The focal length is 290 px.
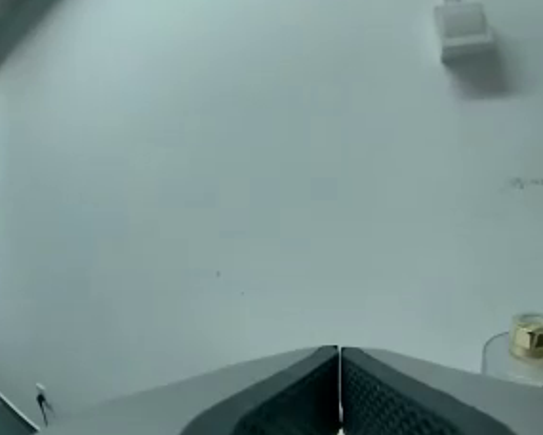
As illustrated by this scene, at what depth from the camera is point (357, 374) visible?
0.089 meters

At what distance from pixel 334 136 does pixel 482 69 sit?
0.283 m

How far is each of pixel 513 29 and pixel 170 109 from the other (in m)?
0.727

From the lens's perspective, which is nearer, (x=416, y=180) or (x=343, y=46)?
(x=416, y=180)

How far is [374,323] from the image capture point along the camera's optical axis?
18.05 inches

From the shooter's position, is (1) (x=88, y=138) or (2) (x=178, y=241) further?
(1) (x=88, y=138)

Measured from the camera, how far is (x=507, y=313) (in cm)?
35.4

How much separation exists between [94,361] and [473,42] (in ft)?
4.209

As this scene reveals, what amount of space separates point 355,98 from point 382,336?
42.1 cm

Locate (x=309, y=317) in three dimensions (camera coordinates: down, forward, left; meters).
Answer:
(0.185, 0.514, -0.065)

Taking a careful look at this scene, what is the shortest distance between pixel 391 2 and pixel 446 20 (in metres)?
0.131

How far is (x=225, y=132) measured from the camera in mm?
586

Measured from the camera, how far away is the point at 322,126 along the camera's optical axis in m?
0.489

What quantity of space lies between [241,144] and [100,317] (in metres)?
0.687

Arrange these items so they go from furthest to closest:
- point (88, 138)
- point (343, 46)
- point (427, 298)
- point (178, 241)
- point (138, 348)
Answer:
point (88, 138) > point (138, 348) > point (178, 241) > point (343, 46) > point (427, 298)

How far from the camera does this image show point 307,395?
8.6cm

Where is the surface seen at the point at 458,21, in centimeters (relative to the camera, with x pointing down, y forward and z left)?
(-31.3, 33.3, -27.7)

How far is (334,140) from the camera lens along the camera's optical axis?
48.0 cm

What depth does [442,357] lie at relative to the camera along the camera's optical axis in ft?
1.329

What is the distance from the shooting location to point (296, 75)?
1.676ft

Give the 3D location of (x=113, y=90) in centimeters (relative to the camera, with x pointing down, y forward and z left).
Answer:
(-35.4, 77.5, 46.8)

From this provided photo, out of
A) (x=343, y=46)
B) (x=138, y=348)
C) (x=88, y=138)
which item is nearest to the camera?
(x=343, y=46)

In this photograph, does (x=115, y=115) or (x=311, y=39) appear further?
(x=115, y=115)
